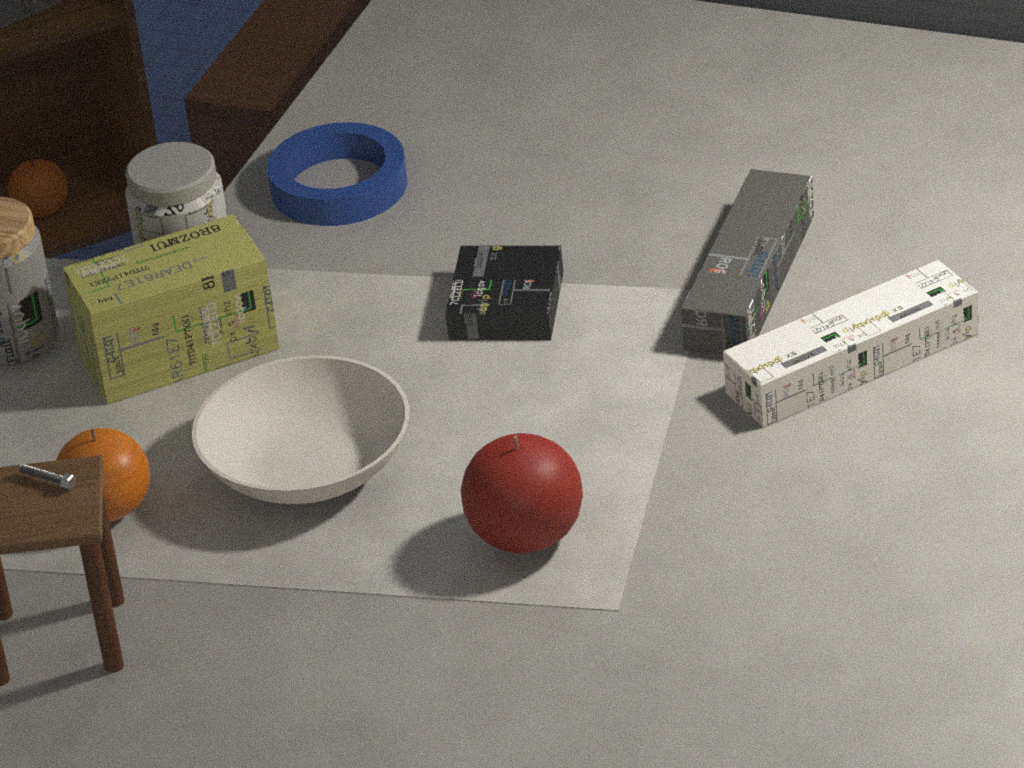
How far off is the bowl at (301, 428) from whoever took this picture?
Looks like 8.4 feet.
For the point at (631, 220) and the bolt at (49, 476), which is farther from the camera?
It's the point at (631, 220).
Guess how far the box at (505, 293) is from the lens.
It's about 8.7 feet away.
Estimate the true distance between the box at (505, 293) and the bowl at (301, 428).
Close to 0.6 feet.
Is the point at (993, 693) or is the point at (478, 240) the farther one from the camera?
the point at (478, 240)
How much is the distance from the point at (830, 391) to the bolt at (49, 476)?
Roughly 1.8 feet.
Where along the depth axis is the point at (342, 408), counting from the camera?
8.4 feet or so.
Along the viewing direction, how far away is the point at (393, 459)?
8.3 feet, roughly.
